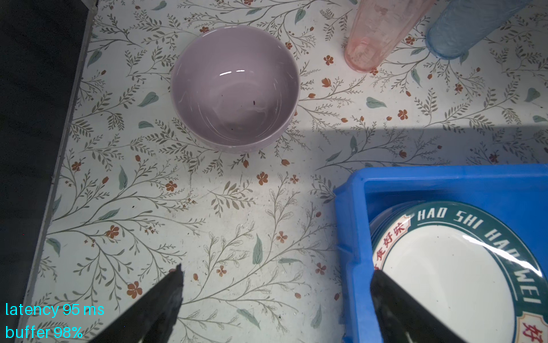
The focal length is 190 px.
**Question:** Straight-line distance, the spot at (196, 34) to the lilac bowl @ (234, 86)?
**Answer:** I'd say 11.6 centimetres.

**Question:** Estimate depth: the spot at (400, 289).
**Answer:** Roughly 7.8 centimetres.

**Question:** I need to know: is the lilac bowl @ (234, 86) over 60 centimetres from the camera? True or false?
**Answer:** false

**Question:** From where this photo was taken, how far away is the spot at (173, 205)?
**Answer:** Its depth is about 26.3 centimetres.

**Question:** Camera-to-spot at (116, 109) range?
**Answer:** I'd estimate 29.1 centimetres.

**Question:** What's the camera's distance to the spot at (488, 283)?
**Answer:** Estimated at 21.5 centimetres.

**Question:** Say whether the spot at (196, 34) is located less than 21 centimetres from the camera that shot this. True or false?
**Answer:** false

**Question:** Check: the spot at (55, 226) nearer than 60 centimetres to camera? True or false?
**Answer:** true

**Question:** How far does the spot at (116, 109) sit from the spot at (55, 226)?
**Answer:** They're about 16.7 centimetres apart.

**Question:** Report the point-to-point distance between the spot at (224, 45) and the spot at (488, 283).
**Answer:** roughly 41.8 centimetres

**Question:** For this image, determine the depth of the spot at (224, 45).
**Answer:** The camera is 26.3 centimetres from the spot at (224, 45).

